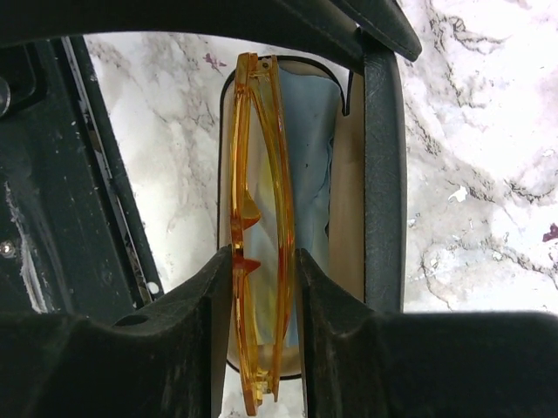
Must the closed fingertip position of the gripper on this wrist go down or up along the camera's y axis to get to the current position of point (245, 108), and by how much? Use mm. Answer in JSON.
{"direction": "up", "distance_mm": 61}

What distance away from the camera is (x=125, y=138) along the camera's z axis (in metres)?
0.211

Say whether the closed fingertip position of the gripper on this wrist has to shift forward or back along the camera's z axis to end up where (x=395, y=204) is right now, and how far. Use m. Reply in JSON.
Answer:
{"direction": "back", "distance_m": 0.046}

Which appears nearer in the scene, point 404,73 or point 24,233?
point 404,73

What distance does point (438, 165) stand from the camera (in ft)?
0.569

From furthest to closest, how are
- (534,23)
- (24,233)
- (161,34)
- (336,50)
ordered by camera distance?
(24,233), (161,34), (534,23), (336,50)

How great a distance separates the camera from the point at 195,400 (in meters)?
0.076

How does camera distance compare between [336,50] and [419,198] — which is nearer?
[336,50]

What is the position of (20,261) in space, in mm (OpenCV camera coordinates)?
(-174, 33, 224)

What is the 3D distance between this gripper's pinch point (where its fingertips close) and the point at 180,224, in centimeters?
7.8

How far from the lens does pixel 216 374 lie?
0.098 meters

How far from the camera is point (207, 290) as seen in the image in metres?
0.095

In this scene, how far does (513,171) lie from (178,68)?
0.627 ft

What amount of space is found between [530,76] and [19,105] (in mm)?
300

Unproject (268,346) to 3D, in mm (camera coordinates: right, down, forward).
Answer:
(-6, 60, 153)

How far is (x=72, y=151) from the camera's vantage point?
22.1cm

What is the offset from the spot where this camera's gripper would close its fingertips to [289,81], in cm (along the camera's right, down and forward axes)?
(1.0, -7.9, 0.6)

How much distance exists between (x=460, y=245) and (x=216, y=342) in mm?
134

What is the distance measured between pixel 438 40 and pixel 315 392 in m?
0.175

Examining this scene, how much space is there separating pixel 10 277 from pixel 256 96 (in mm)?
214

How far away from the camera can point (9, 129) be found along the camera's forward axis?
0.746ft

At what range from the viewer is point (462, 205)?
17.1 centimetres

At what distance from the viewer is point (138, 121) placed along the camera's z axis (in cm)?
20.9

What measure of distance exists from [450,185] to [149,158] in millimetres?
171

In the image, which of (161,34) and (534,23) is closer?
(534,23)

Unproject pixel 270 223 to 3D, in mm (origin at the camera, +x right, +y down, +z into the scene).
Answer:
(-5, 5, 149)

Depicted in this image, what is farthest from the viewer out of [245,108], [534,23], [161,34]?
[161,34]
